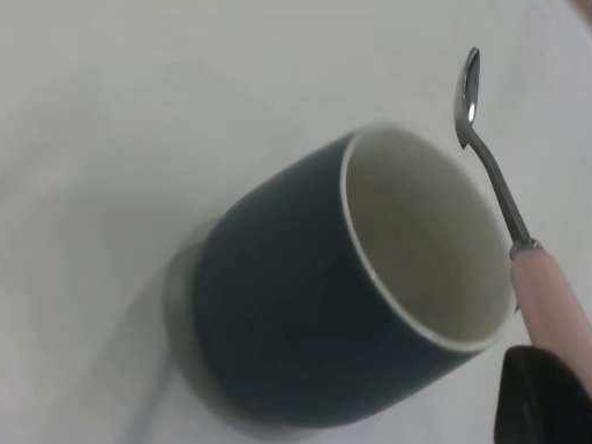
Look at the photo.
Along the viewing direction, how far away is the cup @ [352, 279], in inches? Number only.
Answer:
7.9
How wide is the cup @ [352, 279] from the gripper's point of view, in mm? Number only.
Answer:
113
